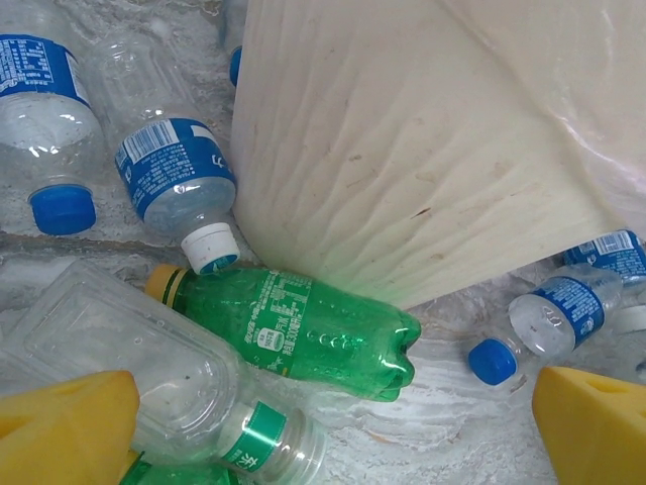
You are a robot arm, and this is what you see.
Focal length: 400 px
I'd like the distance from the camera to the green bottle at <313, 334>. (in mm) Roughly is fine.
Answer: About 216 millimeters
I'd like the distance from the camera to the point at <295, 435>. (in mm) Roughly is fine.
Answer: About 214 millimeters
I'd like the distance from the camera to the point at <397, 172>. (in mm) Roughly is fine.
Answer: About 147 millimeters
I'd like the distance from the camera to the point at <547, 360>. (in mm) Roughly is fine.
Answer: About 324 millimeters
